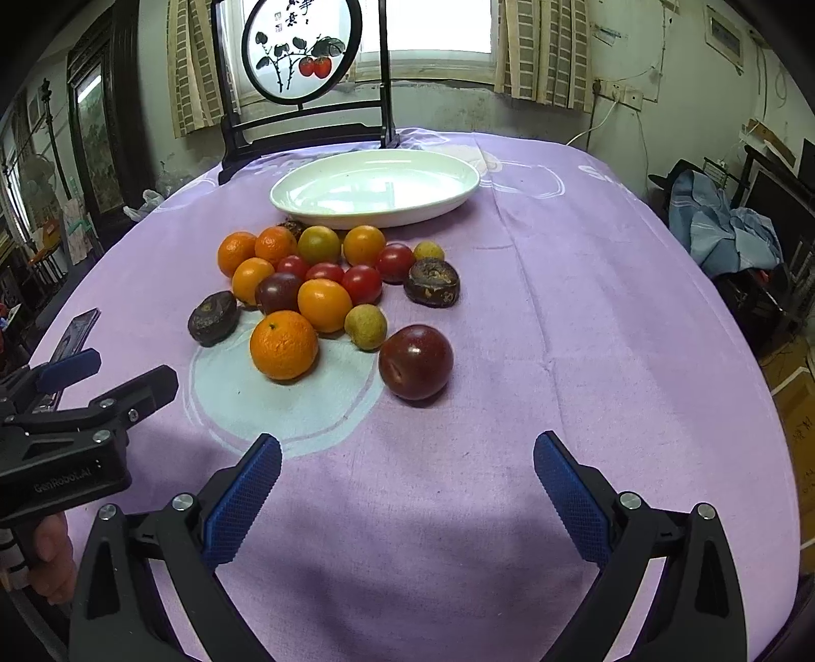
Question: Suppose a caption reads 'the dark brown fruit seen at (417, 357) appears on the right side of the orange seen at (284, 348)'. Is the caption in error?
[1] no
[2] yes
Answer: 1

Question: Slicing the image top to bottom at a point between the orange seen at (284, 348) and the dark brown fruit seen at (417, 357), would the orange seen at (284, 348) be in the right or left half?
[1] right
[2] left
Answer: 2

